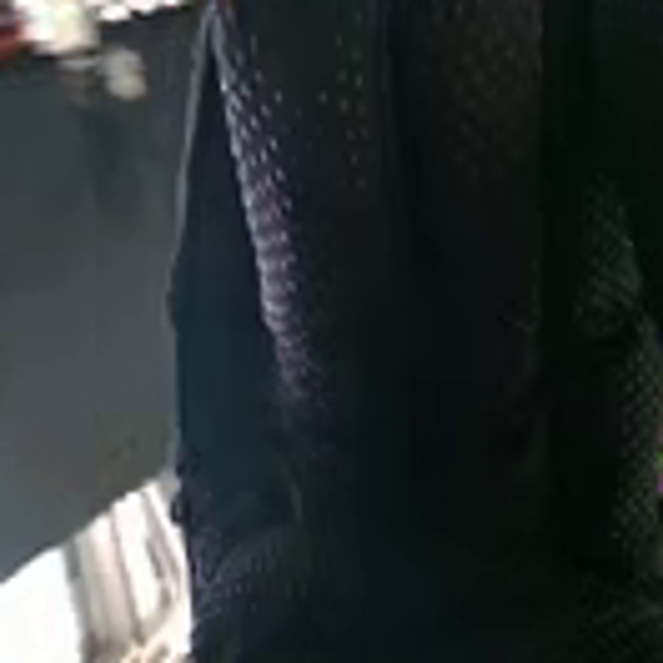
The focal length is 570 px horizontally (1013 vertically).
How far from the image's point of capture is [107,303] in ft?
2.51

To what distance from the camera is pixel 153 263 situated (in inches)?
30.72

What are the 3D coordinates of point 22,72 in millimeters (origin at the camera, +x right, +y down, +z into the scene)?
(-344, -166, 688)

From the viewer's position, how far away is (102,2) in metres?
0.70

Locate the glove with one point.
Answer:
(444,243)

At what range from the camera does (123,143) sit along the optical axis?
742mm

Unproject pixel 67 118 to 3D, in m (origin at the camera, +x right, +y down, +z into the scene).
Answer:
(-0.306, -0.144, 0.713)

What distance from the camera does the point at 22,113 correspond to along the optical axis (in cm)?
69.5

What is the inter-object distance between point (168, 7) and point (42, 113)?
0.16m

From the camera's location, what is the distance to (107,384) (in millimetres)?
781

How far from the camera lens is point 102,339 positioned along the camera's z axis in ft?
2.52

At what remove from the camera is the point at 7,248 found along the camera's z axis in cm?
71.3
